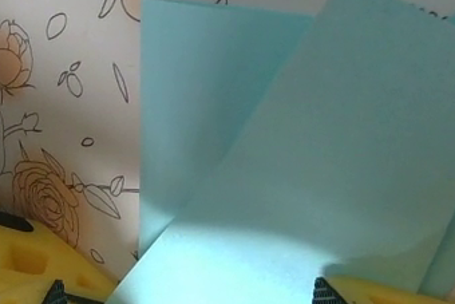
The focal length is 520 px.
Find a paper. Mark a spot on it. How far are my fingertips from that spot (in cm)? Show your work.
Where the fingertips would meet: at (193, 301), depth ~ 9.3 cm
Paper: at (341, 177), depth ~ 8.4 cm
Ahead = object depth - fingertip depth = 8.4 - 9.3 = -0.9 cm
Right of the fingertips ~ 2.4 cm
Down from the fingertips ~ -2.4 cm
Total distance = sqrt(ahead**2 + right**2 + down**2) = sqrt((-0.9)**2 + 2.4**2 + (-2.4)**2) = 3.5 cm
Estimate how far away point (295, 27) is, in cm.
8.4
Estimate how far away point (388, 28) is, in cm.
7.5
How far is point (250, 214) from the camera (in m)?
0.095
